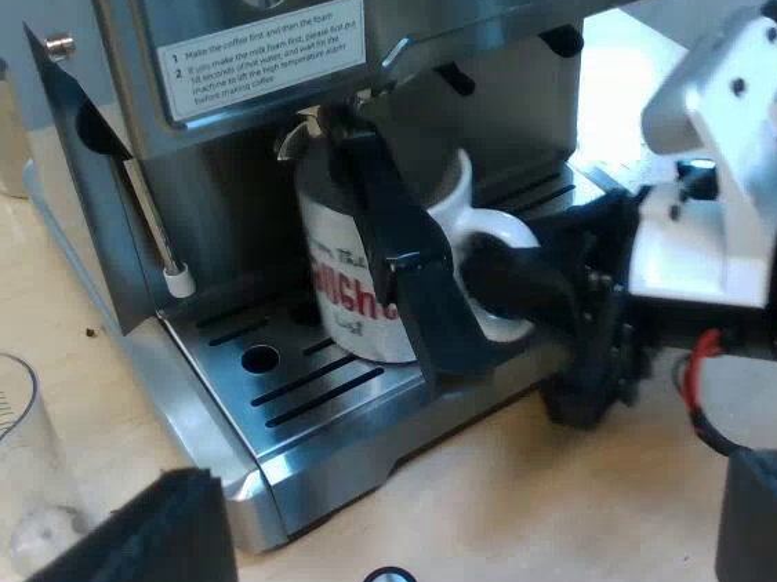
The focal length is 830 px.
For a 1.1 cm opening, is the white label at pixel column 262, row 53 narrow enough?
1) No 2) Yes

1

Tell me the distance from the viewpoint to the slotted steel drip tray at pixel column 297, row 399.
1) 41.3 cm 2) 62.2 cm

1

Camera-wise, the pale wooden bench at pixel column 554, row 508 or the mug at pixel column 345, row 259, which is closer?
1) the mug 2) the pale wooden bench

1

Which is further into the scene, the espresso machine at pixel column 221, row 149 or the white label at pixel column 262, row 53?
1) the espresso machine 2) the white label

1

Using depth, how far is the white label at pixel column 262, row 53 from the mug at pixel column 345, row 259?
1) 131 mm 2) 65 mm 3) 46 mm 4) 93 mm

1

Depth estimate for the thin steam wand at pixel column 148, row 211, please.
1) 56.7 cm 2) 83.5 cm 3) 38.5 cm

3

